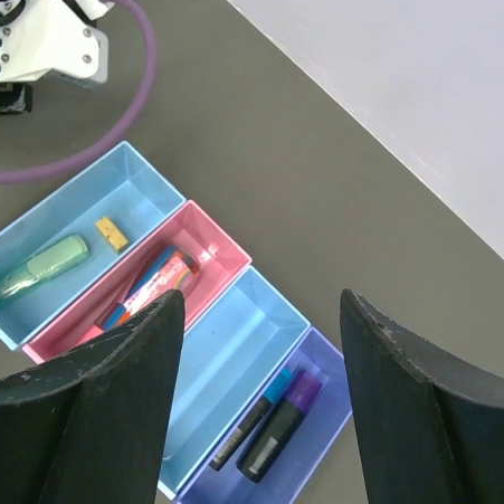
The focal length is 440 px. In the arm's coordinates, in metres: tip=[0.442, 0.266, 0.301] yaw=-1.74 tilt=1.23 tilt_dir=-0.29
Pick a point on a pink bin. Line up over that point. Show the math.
Pink bin: at (221, 258)
Spot straight below the gripper: (167, 356)
Offset right in the picture ~ 0.042 m
Offset up in the picture ~ 0.089 m
Picture right, in the arm's axes = (cos(yaw), sin(yaw)) = (cos(-1.74), sin(-1.74)) = (-0.168, -0.986)
Picture up, in the arm's axes = (-sin(yaw), cos(yaw)) = (0.986, -0.168)
Move = offset right * picture right + offset up * picture up = 0.042 * (-0.168, -0.986) + 0.089 * (0.986, -0.168) = (0.081, -0.056) m
Goal = tip + move = (0.442, 0.266) + (0.081, -0.056) = (0.523, 0.210) m
Length of the move = sqrt(0.081**2 + (-0.056)**2) = 0.098 m
Lined up to begin with (within 0.02 m)? 0.098 >= 0.02, so no
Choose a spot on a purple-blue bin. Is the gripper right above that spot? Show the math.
Purple-blue bin: at (226, 486)
Spot straight below the gripper: (167, 356)
Offset right in the picture ~ 0.059 m
Offset up in the picture ~ -0.110 m
Picture right, in the arm's axes = (cos(yaw), sin(yaw)) = (cos(-1.74), sin(-1.74)) = (-0.168, -0.986)
Picture up, in the arm's axes = (-sin(yaw), cos(yaw)) = (0.986, -0.168)
Move = offset right * picture right + offset up * picture up = 0.059 * (-0.168, -0.986) + (-0.110) * (0.986, -0.168) = (-0.118, -0.040) m
Goal = tip + move = (0.442, 0.266) + (-0.118, -0.040) = (0.324, 0.226) m
Length of the move = sqrt((-0.118)**2 + (-0.040)**2) = 0.125 m
Lined up (within 0.02 m)? 0.125 >= 0.02, so no
